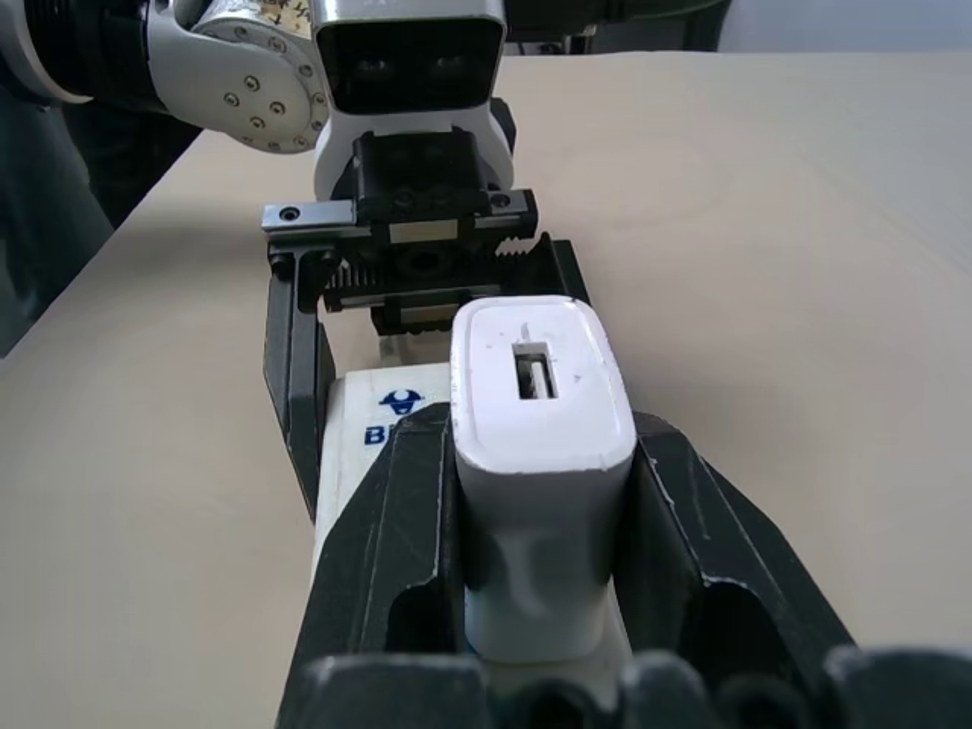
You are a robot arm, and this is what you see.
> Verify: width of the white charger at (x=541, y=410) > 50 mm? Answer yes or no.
No
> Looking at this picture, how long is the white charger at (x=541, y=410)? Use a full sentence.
End to end, the white charger at (x=541, y=410) spans about 57 mm.
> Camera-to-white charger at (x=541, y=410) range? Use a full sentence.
Measured from the camera, the white charger at (x=541, y=410) is 78 mm away.
